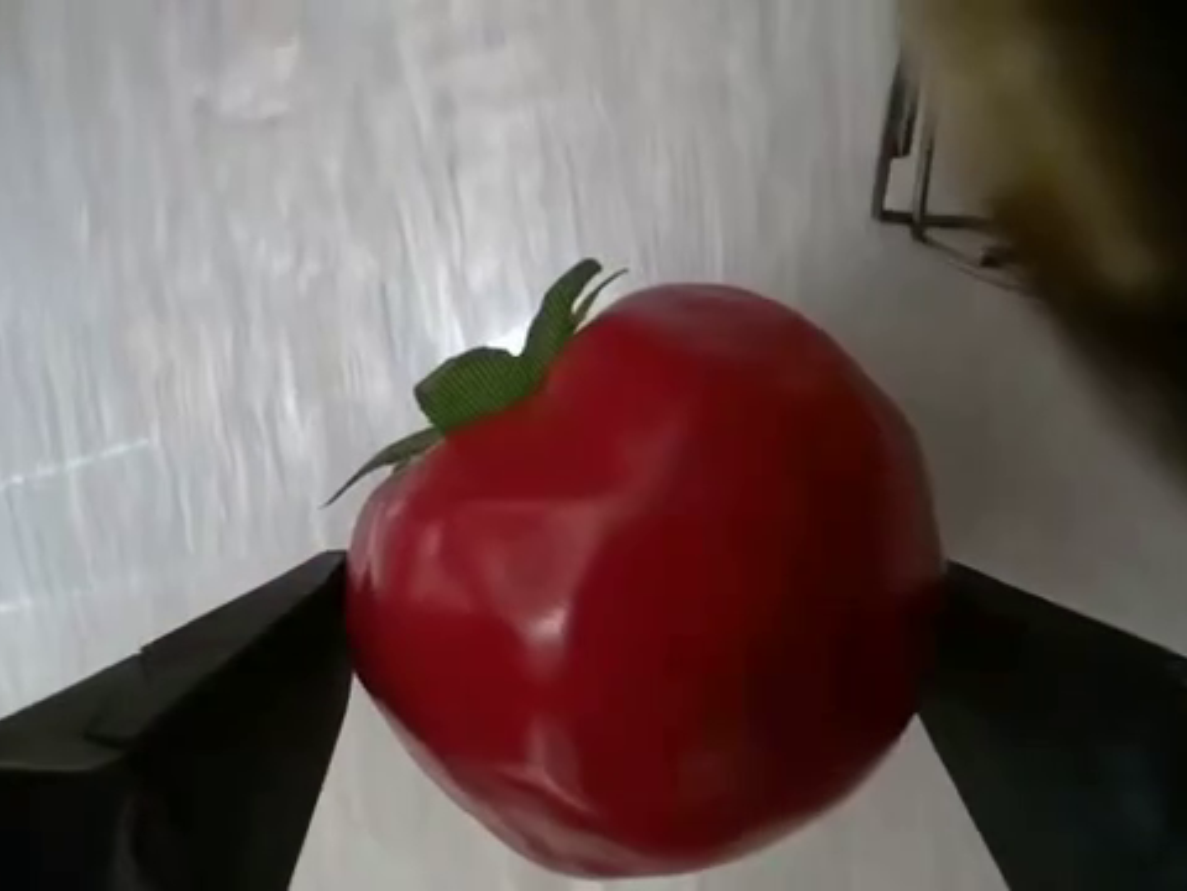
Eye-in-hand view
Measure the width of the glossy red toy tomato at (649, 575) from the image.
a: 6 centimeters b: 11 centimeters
a: 6 centimeters
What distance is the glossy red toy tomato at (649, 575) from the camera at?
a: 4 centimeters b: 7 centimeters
b: 7 centimeters
